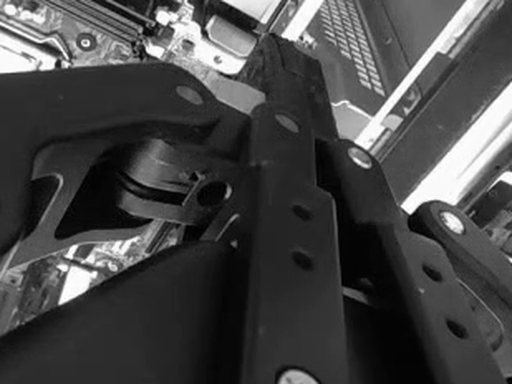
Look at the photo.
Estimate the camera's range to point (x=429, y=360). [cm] 8.2
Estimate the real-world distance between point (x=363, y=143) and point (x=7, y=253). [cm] 17.2
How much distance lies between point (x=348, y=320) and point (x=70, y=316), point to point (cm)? 3.9
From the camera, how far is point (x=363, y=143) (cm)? 22.8
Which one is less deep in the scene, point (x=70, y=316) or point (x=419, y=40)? point (x=70, y=316)
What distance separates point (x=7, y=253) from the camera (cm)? 7.0
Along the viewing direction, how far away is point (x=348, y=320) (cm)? 9.1
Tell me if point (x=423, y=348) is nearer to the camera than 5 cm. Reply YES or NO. NO.
